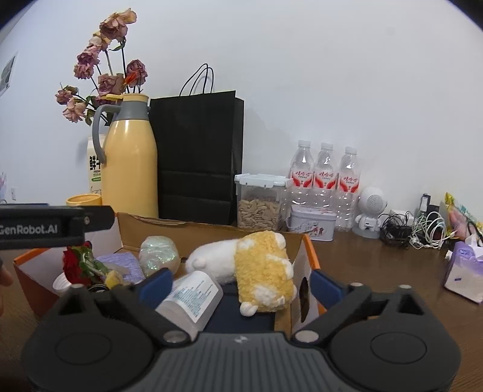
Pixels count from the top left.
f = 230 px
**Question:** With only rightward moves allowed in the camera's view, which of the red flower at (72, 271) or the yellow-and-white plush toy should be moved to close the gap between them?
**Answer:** The red flower.

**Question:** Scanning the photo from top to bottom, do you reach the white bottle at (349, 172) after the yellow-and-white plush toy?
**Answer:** No.

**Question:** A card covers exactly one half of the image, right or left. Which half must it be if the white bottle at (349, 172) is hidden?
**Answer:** Right.

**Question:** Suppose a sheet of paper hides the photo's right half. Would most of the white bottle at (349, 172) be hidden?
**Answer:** Yes.

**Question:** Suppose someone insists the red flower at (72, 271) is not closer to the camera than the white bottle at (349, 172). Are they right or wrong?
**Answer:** Wrong.

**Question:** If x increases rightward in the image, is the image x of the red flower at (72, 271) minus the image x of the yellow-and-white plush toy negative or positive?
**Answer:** Negative.

